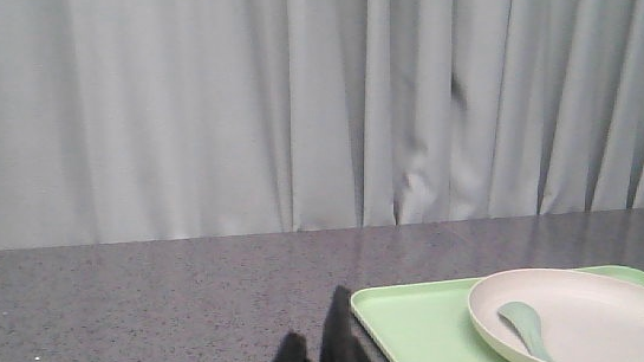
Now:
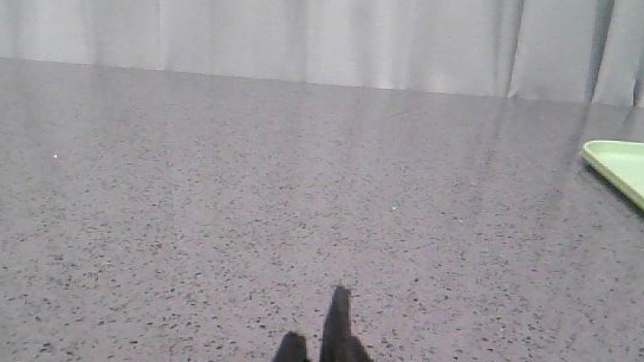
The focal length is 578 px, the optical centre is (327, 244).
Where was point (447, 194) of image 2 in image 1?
out of view
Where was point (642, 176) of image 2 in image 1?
[396, 323]
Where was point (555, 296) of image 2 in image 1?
out of view
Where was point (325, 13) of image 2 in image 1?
[110, 180]
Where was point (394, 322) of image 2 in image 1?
out of view
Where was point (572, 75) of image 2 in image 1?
[343, 206]
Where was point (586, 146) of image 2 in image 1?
[352, 298]
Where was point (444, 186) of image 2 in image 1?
out of view
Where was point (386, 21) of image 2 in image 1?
[172, 181]
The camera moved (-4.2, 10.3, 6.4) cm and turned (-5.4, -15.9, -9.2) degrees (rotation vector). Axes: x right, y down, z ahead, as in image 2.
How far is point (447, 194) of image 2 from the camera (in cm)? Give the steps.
Same point in image 1: out of view, so can't triangulate
Depth by eye ≈ 42.1 cm
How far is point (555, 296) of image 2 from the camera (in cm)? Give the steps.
Same point in image 1: out of view, so can't triangulate
Depth by eye ≈ 30.1 cm
